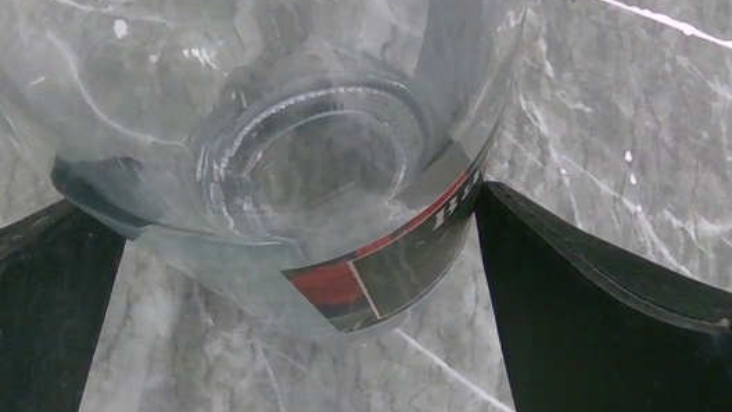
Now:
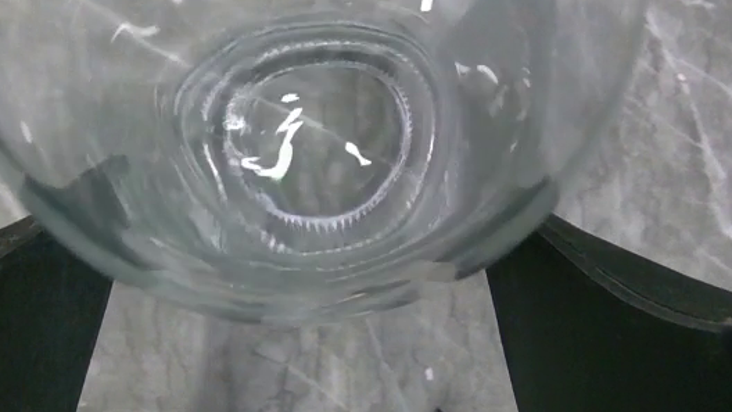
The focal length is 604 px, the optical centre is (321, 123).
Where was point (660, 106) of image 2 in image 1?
[545, 196]
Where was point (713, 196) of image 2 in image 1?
hidden
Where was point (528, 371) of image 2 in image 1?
on the gripper
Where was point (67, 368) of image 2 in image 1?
on the gripper
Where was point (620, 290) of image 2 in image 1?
on the gripper
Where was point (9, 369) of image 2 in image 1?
on the gripper
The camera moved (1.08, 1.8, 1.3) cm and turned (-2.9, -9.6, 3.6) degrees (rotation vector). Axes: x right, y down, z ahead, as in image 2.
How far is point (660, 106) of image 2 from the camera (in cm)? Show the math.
Same point in image 1: (545, 196)
Lens distortion: small
With the camera's turn undone = (545, 196) rotated by (2.9, 9.6, -3.6) degrees = (671, 151)
Shift in y = 151 − 106 = 45 px
Pixels from centre = 151 − 123 = 28 px
Depth = (focal length × move down − pixels from centre × move ahead) / shift = (604 × 1.8 − 28 × 1.3) / 45 = (1087.2 − 36.4) / 45 = 1050.8 / 45 = 23.4 cm
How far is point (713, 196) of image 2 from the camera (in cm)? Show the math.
Same point in image 1: hidden, so can't triangulate
Depth by eye ≈ 23.0 cm
